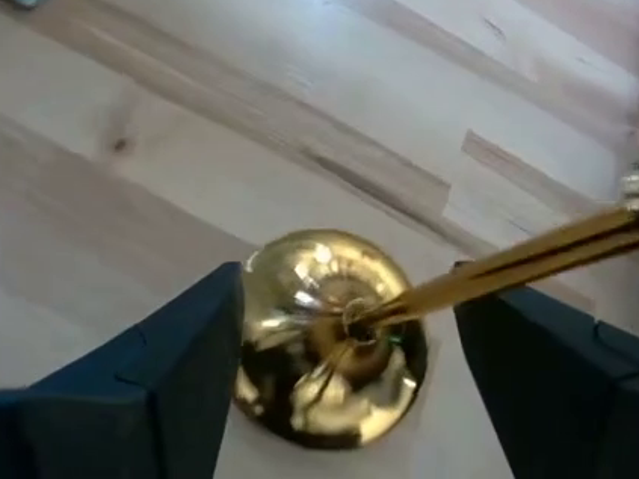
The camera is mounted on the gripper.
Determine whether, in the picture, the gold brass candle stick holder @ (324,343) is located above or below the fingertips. Below.
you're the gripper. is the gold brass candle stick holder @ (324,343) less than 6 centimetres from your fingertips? Yes.
